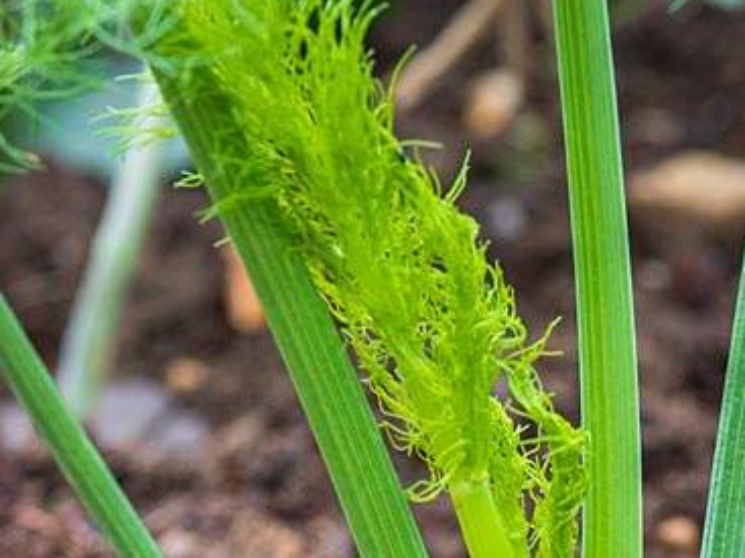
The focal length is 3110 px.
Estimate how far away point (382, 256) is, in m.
0.63
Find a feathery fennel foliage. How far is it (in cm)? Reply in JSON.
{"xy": [404, 299], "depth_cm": 63.3}
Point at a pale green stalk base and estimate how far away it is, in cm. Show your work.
Pixel: (110, 268)
Edges: (74, 410), (155, 90)
Span in pixels = √((155 - 74)² + (410 - 90)²) = 330 px
True span ≈ 11.6 cm
Distance from the camera = focal length · true span / span in pixels = 3110 · 11.6 / 330 = 109.3 cm
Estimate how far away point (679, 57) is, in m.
1.38
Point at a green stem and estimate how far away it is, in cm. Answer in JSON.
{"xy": [374, 516], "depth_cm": 61.7}
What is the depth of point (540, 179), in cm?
127.4
